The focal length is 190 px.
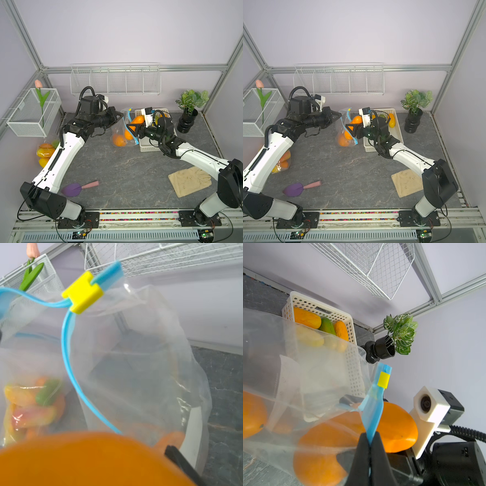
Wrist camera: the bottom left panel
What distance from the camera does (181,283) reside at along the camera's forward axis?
482mm

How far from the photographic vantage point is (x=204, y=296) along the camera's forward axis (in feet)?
1.52

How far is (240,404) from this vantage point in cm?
39.1

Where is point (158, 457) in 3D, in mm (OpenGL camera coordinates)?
(12, -30, -67)

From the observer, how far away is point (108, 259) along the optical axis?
1.931 ft

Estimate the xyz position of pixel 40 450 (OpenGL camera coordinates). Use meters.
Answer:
(-0.022, -0.021, -0.048)

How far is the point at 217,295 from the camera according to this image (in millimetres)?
444

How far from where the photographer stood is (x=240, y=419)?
375 mm

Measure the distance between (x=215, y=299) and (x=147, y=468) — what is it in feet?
1.56

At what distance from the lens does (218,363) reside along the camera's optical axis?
47.3cm

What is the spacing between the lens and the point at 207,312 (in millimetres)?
491

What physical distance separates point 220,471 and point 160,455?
1.038ft

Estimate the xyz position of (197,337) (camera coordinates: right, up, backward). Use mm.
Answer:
(212, 72, -559)

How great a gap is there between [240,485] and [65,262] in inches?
26.19

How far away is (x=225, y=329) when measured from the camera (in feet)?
1.60
